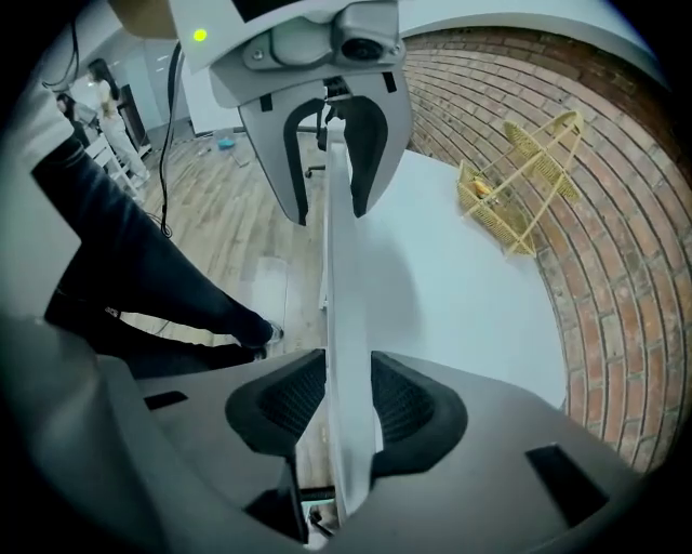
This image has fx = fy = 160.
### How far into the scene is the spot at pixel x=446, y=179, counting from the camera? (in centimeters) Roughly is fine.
39 centimetres

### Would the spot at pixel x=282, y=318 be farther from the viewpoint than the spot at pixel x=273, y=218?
nope

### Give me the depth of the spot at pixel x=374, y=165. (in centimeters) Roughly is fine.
10 centimetres

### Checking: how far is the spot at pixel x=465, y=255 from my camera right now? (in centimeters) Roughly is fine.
26 centimetres

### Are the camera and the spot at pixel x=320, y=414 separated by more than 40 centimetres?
yep

